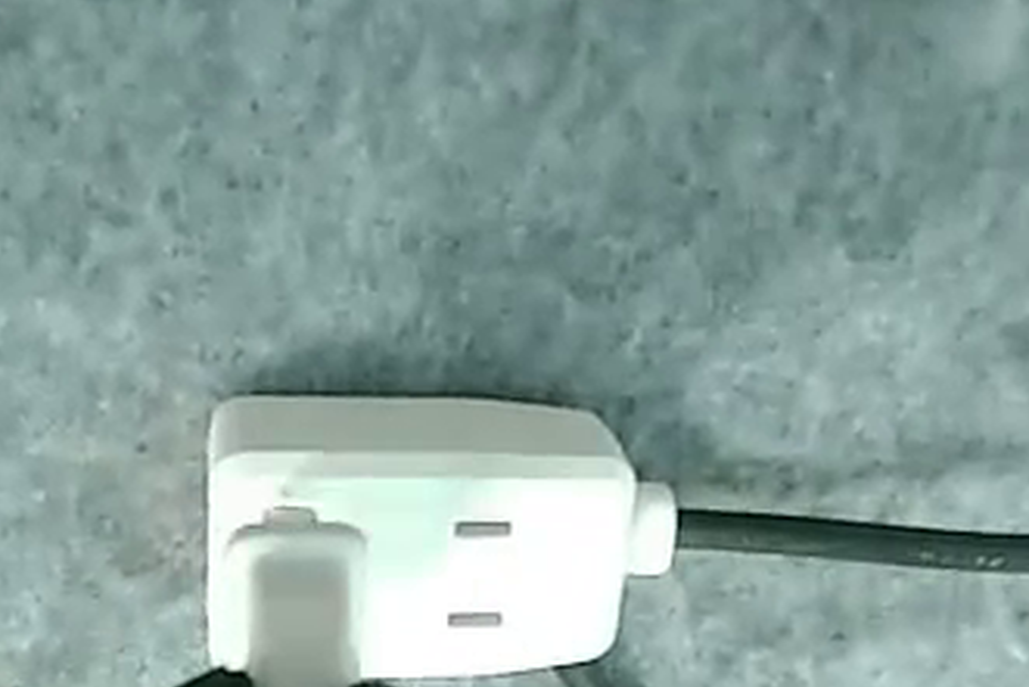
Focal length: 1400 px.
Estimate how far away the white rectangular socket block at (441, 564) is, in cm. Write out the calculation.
Actual size ~ 3.3 cm
Opposite edges: (441, 399), (441, 676)
Apparent size = 676 - 399 = 277 px
Depth = focal length * actual size / apparent size = 1400 * 3.3 / 277 = 16.7 cm
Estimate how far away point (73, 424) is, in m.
0.166
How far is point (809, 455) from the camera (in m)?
0.180
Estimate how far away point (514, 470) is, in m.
0.157
